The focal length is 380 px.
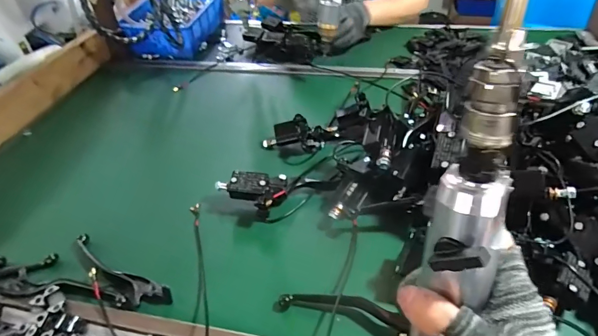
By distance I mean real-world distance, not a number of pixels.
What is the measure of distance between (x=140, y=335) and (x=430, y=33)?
2.934 feet

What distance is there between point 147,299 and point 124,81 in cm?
63.9

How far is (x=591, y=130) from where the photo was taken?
0.463 m

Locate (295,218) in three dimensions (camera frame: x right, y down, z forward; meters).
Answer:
(-0.006, 0.076, 0.575)

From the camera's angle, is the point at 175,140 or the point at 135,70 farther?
the point at 135,70

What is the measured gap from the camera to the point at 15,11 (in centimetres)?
99.3

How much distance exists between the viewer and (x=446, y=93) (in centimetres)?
54.3

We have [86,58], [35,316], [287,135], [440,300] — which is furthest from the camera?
[86,58]

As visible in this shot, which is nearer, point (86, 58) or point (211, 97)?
point (211, 97)

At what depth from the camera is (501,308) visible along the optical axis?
21.0 cm

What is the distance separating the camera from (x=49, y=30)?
3.414 ft

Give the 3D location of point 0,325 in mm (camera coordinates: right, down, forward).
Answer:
(-355, 187, 456)

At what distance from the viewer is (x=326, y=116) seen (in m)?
0.763

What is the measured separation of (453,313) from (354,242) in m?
0.323

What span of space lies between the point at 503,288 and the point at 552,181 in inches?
12.87

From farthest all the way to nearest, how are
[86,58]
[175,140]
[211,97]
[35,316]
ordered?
[86,58] → [211,97] → [175,140] → [35,316]

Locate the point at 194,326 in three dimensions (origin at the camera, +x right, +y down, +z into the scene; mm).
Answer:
(-121, 184, 445)

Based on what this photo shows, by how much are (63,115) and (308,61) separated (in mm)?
564

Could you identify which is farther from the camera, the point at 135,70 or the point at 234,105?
the point at 135,70

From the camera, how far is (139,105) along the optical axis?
84.2 cm

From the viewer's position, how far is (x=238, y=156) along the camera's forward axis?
0.692m

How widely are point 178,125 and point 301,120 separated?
0.279 m

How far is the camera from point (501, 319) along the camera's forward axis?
0.205 m
